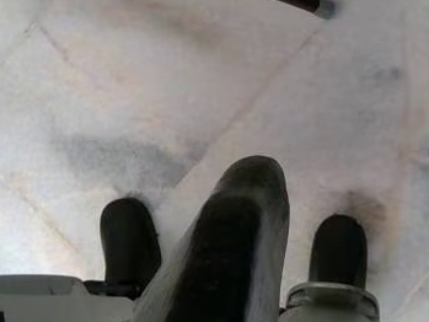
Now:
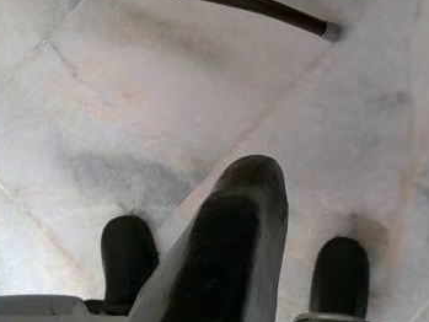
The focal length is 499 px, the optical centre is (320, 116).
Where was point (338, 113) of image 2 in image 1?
[333, 91]
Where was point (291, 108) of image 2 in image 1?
[286, 87]
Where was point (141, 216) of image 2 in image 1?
[138, 198]
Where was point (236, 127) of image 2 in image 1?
[231, 107]
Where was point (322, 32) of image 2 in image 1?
[315, 9]
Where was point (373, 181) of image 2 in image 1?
[369, 158]
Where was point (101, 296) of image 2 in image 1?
[101, 277]
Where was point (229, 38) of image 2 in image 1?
[221, 17]
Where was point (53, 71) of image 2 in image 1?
[44, 55]
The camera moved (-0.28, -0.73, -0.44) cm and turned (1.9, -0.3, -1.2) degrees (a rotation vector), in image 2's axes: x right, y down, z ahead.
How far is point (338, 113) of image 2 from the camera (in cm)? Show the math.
In image 1: (333, 91)
Lens distortion: small
With the camera's turn undone = (333, 91) rotated by (-1.9, 0.3, 1.2) degrees = (336, 108)
Shift in y = 108 − 113 = -5 px, too small to triangulate
Estimated depth ≈ 67.2 cm
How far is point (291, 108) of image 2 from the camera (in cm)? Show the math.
In image 1: (286, 87)
Lens distortion: small
With the camera's turn undone = (286, 87) rotated by (-1.9, 0.3, 1.2) degrees = (289, 103)
Shift in y = 103 − 108 = -5 px, too small to triangulate
Estimated depth ≈ 67.7 cm
